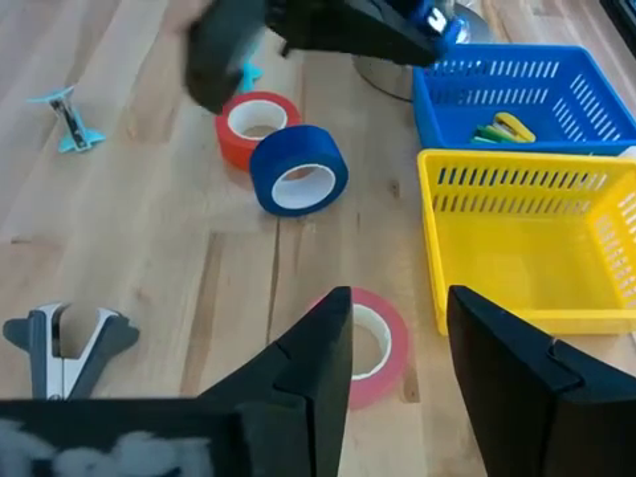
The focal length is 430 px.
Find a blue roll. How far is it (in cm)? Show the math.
Position in the image: (298, 150)
Opposite edges: (255, 190), (339, 151)
Size in the image = √((339 - 255)² + (190 - 151)²) = 93 px
Physical size ≈ 5.8 cm
Depth = focal length · physical size / size in the image = 430 · 5.8 / 93 = 26.8 cm
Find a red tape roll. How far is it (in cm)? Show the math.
Position in the image: (257, 110)
Opposite edges: (221, 152), (281, 96)
Size in the image = √((281 - 221)² + (152 - 96)²) = 82 px
Physical size ≈ 6.3 cm
Depth = focal length · physical size / size in the image = 430 · 6.3 / 82 = 33.0 cm
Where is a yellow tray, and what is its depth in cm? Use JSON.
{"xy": [549, 231], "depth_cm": 31.5}
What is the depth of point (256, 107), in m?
0.328
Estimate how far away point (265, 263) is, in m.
0.280
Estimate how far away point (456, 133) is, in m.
0.365
